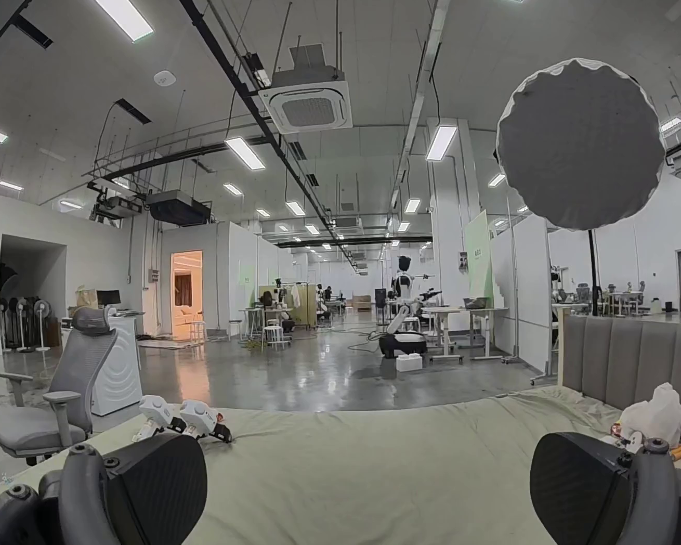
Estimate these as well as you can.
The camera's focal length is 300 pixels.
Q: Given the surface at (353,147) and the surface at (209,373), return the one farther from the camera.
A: The surface at (353,147) is further.
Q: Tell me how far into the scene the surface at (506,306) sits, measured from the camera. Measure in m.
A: That's 3.61 m.
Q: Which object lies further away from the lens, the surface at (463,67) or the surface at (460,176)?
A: Farther: the surface at (460,176)
